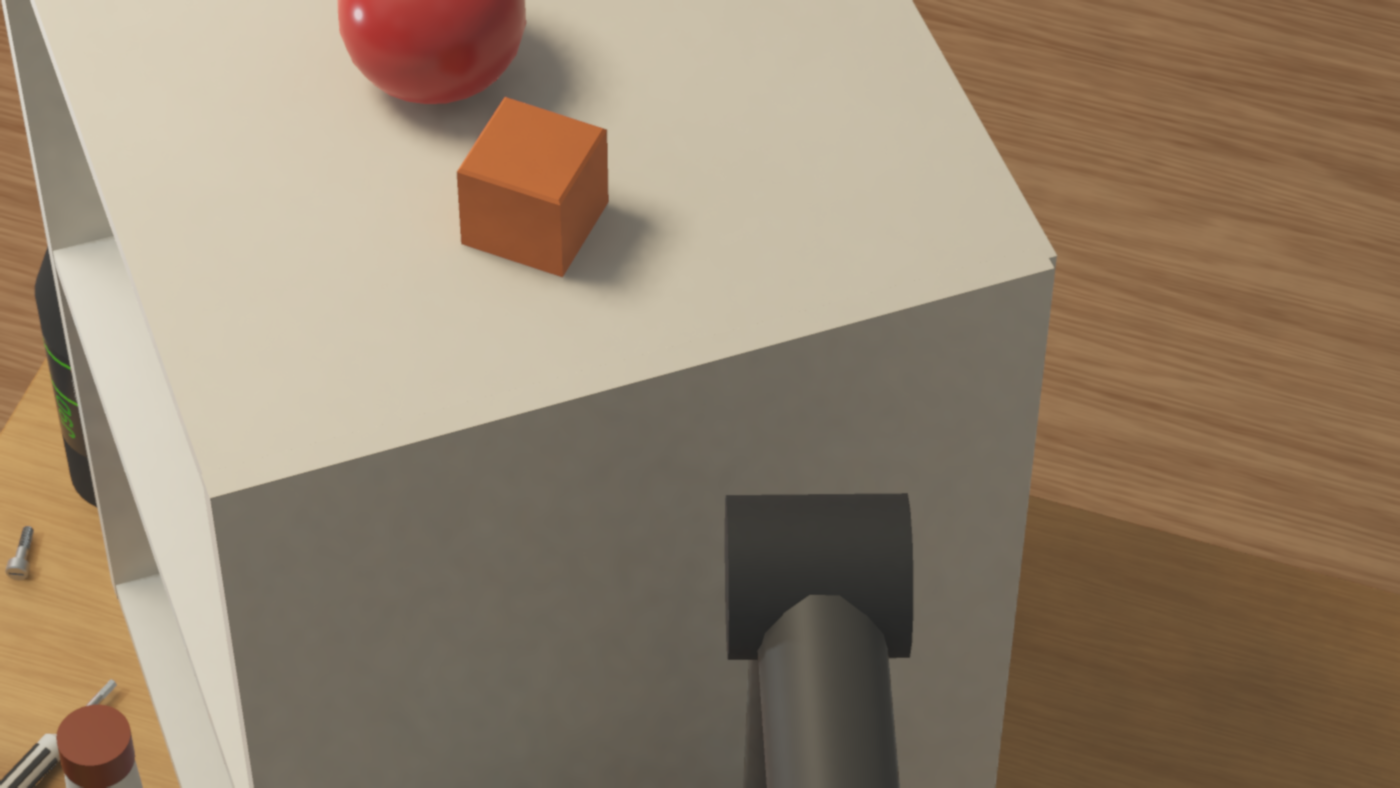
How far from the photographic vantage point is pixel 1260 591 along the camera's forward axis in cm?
186.3

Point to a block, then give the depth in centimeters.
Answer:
(533, 186), 130.0 centimeters

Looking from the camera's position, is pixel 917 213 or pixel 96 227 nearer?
pixel 917 213

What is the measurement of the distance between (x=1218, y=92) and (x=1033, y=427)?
1.711m

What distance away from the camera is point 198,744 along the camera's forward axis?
5.865 feet

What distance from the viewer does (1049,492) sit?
9.167ft

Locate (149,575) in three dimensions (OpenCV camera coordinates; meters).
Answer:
(-0.270, 0.089, 1.851)

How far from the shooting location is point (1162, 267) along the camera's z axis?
293.9 centimetres

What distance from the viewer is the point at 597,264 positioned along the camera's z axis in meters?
1.330

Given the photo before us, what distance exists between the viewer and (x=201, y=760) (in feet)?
5.845

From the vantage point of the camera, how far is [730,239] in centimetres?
133.8

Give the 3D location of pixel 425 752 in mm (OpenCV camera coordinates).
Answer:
(-103, 134, 1415)

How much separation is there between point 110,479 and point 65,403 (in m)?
0.068

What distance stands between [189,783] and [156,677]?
0.212 feet

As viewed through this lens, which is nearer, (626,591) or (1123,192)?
(626,591)

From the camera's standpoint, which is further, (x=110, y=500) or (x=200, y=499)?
(x=110, y=500)

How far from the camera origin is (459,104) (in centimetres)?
138.0

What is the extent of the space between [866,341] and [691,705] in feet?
0.657
